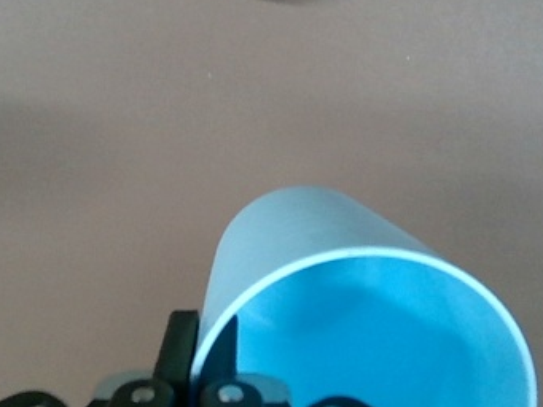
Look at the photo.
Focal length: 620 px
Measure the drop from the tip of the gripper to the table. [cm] The drop is 29.0 cm.
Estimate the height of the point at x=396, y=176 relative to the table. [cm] Its height is 0.0 cm.
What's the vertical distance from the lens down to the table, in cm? The camera is at 44.0 cm.
